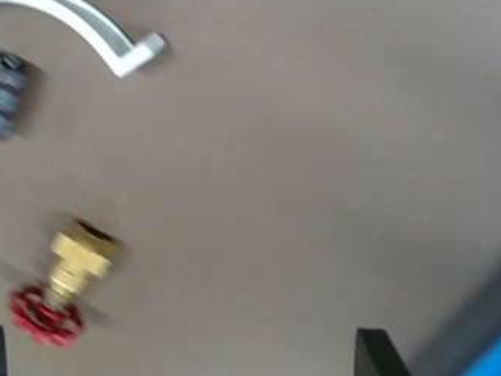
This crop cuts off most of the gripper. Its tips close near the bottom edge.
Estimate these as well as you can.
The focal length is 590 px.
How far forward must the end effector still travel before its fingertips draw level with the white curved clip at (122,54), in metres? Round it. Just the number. 0.17
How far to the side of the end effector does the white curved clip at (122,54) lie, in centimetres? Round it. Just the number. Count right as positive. -4
